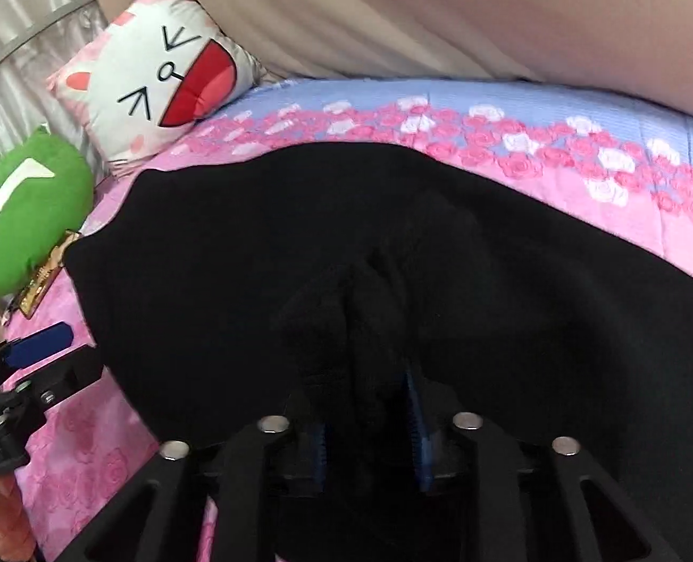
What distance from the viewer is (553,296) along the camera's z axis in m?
0.11

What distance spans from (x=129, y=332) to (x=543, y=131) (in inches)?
13.77

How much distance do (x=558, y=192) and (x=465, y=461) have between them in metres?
0.19

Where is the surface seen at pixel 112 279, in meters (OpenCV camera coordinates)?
(-0.187, 0.000, 0.214)

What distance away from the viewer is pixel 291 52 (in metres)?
0.43

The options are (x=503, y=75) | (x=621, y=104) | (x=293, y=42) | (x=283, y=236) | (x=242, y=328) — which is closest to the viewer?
(x=242, y=328)

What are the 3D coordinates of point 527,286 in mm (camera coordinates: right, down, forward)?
(74, 2, 120)

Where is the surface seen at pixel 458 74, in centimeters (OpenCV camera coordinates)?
(13.6, -25.9, 33.4)

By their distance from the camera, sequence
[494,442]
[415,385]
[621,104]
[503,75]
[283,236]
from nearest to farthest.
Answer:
[494,442] < [415,385] < [283,236] < [621,104] < [503,75]

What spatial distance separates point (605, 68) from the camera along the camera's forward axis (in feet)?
0.66

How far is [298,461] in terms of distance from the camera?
0.07m

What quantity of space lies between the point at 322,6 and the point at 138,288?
395 millimetres

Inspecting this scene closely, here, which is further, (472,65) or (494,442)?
(472,65)

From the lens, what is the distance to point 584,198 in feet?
0.55

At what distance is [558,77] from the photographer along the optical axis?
0.26 m

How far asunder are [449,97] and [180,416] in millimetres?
359

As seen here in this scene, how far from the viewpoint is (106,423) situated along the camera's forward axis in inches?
5.74

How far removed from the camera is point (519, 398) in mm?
99

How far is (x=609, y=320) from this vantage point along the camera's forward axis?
96 mm

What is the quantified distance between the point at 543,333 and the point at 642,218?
13.5cm

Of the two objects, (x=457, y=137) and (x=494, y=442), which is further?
(x=457, y=137)

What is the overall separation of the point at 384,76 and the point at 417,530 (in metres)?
0.48
